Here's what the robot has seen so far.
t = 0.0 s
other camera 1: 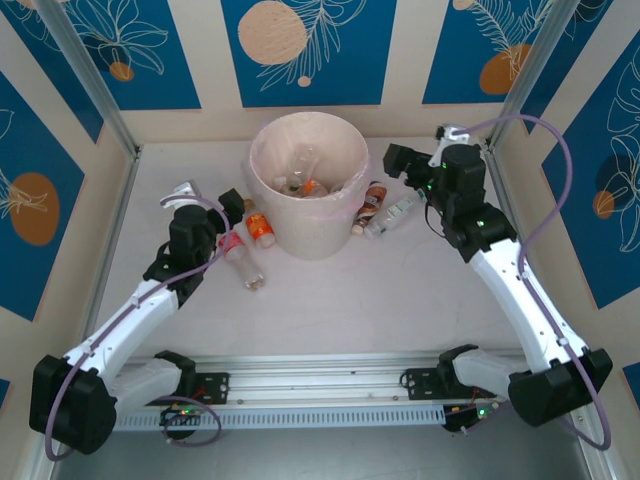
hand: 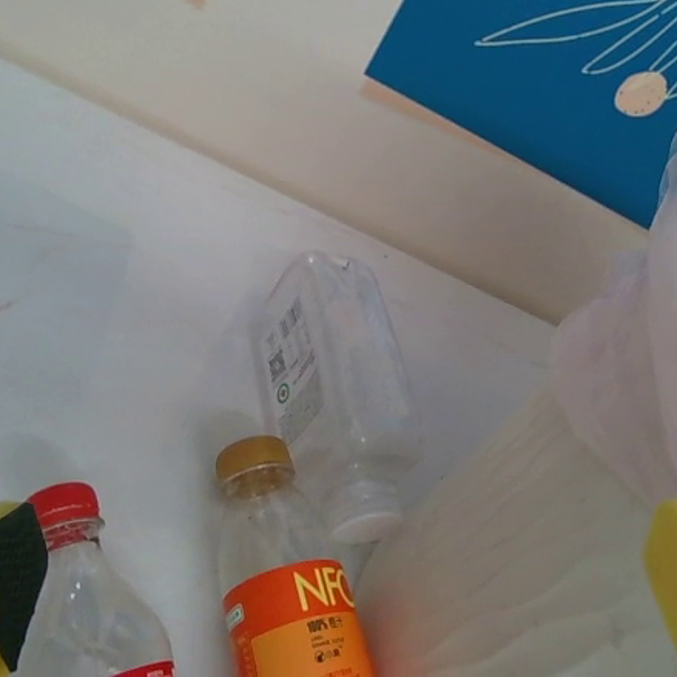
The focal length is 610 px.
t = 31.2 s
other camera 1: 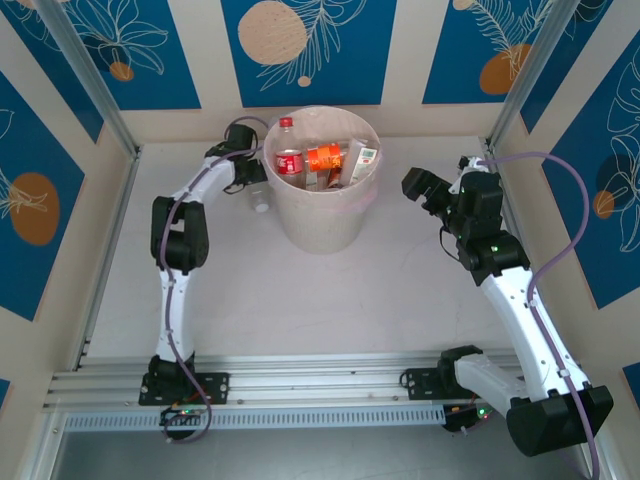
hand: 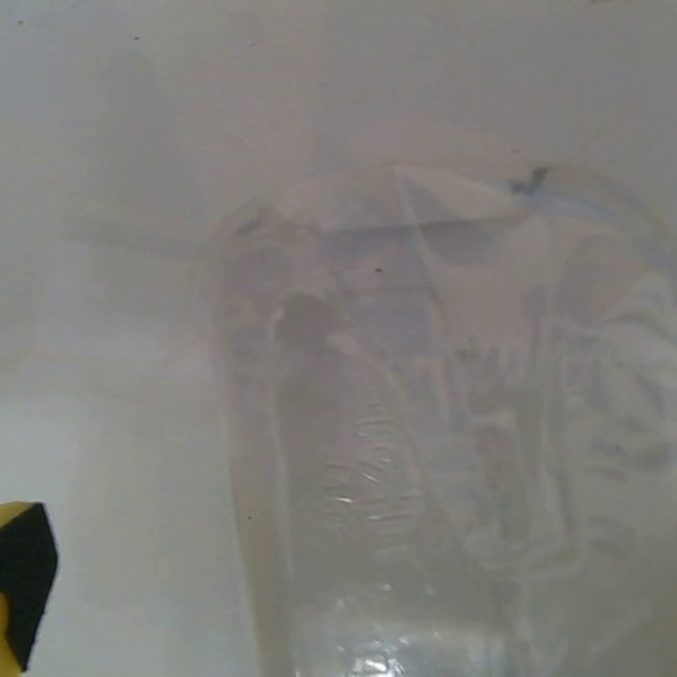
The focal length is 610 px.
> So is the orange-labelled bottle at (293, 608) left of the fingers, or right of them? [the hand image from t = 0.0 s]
Left.
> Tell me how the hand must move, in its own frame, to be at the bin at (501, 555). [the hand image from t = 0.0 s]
Right by 5.9cm, down by 10.3cm, forward by 8.8cm.
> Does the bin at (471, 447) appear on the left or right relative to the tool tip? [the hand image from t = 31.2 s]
Right.
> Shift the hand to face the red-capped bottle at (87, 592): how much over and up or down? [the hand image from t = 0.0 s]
Left by 9.7cm, down by 12.9cm.
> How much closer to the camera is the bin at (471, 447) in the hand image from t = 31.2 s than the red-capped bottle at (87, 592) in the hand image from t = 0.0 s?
9.3cm.
